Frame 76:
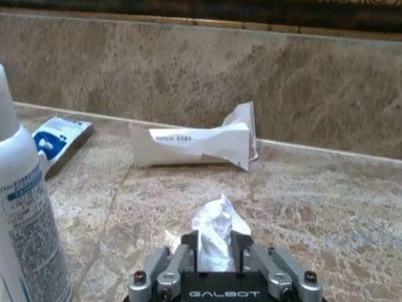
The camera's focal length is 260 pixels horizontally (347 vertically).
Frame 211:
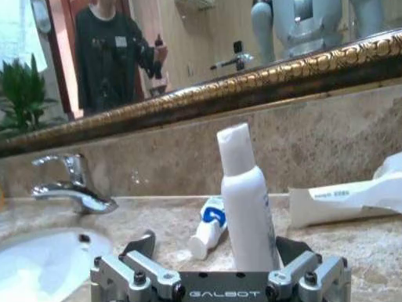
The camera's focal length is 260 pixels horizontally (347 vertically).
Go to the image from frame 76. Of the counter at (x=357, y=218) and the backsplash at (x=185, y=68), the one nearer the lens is the counter.
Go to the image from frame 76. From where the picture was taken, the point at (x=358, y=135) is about 14.6 in away.
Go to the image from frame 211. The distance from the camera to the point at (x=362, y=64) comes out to 15.0 in.
